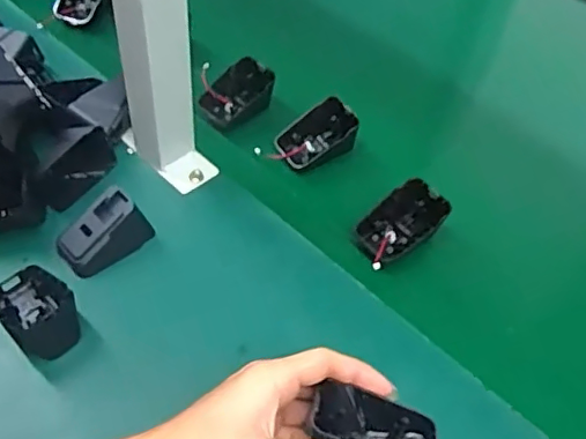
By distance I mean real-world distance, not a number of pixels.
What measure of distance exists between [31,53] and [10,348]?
29.1 cm

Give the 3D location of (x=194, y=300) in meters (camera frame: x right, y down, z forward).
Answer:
(-0.075, 0.062, 0.488)

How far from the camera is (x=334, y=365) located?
37.3cm

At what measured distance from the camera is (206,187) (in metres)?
0.547

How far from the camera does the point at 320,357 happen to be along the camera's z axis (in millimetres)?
371

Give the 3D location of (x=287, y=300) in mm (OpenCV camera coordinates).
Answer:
(-5, 62, 492)

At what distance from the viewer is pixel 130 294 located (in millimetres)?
484

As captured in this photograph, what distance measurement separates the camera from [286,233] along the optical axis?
0.523m

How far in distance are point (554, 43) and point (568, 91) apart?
2.41 inches

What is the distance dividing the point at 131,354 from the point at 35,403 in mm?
71

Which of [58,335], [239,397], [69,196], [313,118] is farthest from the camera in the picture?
[313,118]

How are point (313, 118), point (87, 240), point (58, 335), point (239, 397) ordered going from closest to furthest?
1. point (239, 397)
2. point (58, 335)
3. point (87, 240)
4. point (313, 118)

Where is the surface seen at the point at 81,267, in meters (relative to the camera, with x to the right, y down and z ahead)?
(-0.160, 0.036, 0.481)

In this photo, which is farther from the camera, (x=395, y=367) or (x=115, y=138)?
(x=115, y=138)

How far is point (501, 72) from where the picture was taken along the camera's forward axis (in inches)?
31.16

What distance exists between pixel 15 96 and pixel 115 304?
179 millimetres

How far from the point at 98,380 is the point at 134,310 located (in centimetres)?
5.9

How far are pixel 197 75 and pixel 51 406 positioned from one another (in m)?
0.325

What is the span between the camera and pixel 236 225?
525mm

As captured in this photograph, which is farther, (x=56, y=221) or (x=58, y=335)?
(x=56, y=221)

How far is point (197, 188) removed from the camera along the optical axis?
1.788 ft

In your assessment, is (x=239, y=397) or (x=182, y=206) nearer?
(x=239, y=397)

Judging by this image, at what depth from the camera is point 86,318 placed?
464mm
